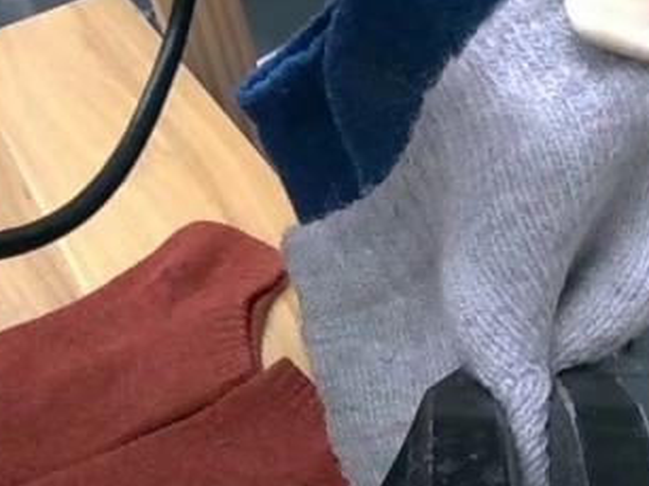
What depth would a depth sensor at the camera report for the surface at (558, 268)?
Answer:
approximately 88 mm
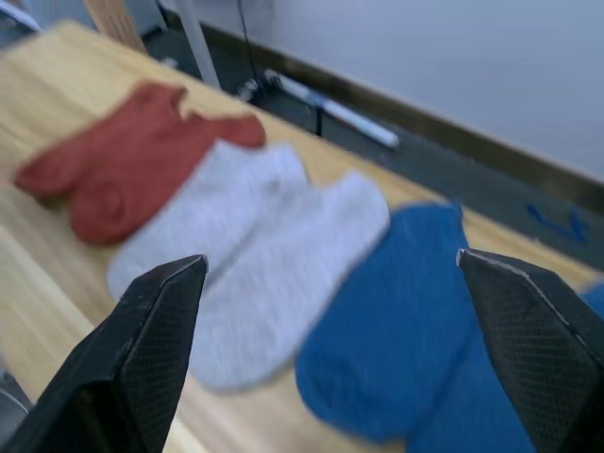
What depth would a depth sensor at the camera report for the surface at (334, 283)?
Answer:
approximately 274 mm
